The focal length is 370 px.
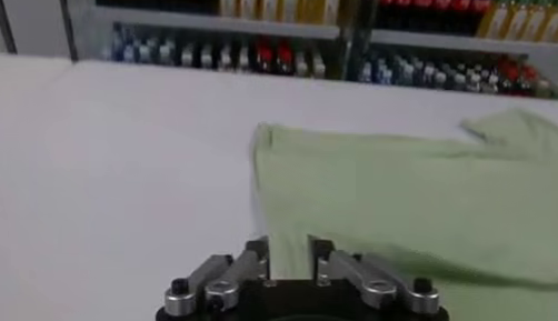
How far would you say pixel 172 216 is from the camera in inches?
13.81

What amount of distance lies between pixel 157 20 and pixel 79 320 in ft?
3.956

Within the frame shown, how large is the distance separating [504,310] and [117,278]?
33.5 centimetres

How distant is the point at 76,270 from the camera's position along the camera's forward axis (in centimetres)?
28.7

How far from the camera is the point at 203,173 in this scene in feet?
1.345

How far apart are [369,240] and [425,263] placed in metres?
0.056

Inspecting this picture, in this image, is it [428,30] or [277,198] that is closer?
[277,198]

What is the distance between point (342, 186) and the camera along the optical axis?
437 mm

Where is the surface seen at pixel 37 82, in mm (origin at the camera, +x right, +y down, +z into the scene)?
(-363, -116, 533)

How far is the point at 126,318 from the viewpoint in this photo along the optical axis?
26.4cm

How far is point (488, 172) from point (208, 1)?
1.116m

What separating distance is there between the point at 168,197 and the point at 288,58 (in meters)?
1.116

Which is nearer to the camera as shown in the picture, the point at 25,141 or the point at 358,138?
the point at 25,141

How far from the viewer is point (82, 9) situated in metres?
1.236

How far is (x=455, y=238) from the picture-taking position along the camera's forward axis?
0.393 m

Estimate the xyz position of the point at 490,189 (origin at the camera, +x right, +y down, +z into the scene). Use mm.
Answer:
(267, 36, 469)

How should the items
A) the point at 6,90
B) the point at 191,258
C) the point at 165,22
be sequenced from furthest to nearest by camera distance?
the point at 165,22 → the point at 6,90 → the point at 191,258

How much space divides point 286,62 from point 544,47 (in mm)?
979

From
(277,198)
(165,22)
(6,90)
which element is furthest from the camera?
(165,22)

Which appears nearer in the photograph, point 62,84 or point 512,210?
point 512,210

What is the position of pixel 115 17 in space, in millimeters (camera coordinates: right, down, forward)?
(-575, -501, 1255)

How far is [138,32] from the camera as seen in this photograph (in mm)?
1508

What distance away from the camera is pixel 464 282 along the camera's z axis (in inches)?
13.83
